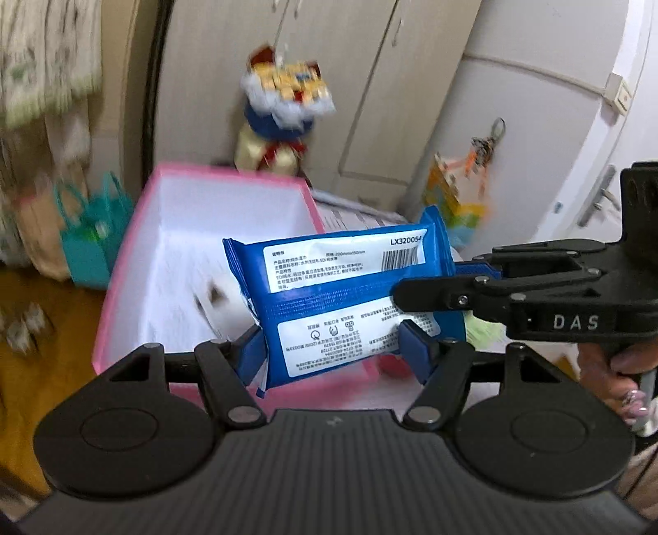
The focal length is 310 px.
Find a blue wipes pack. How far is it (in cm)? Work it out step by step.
Position in the image: (318, 294)
Edge pixels: (333, 233), (365, 357)
Size in the image = √((365 - 333)² + (357 - 233)²) = 128 px
Actual size ≈ 6.5 cm
Depth = focal length × actual size / size in the image = 310 × 6.5 / 128 = 15.7 cm
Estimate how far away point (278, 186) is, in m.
0.403
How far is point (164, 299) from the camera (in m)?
0.328
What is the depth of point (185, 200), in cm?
37.7
